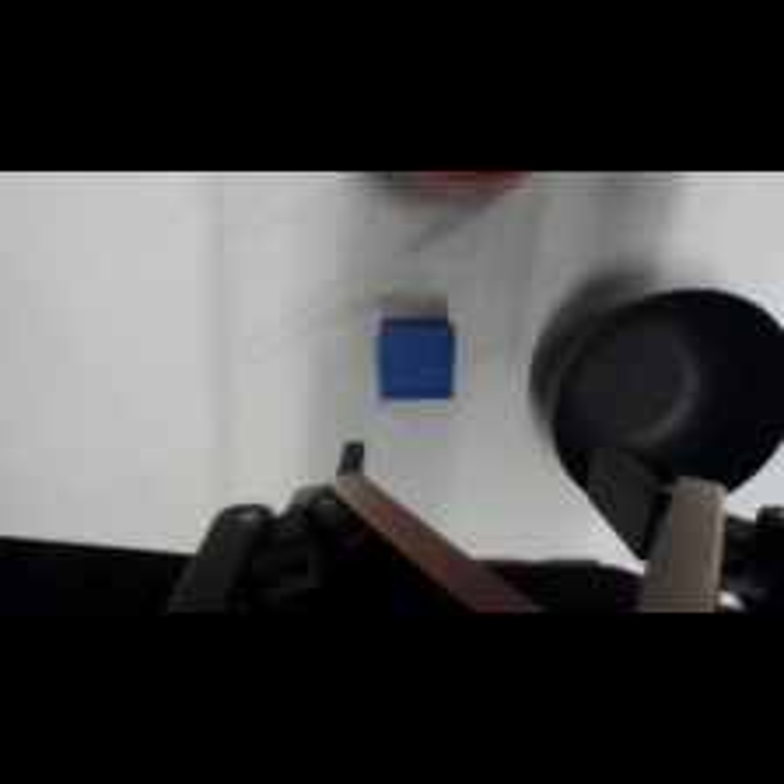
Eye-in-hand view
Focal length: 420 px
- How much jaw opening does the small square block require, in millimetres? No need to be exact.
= 56
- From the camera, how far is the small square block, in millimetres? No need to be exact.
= 321
